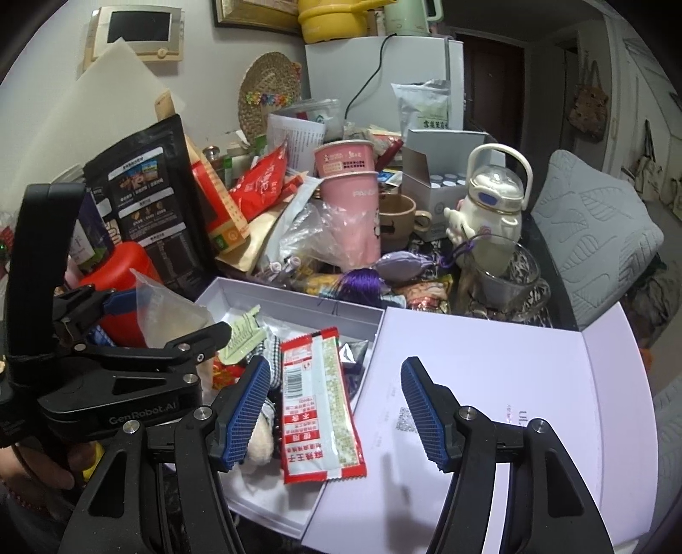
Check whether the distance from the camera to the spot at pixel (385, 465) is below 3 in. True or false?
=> false
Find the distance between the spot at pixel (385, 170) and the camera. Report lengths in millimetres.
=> ~566 mm
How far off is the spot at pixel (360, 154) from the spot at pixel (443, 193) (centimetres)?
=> ~16.5 cm
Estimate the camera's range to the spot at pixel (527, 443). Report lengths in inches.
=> ~2.3 in
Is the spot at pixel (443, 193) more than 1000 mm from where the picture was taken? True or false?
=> false
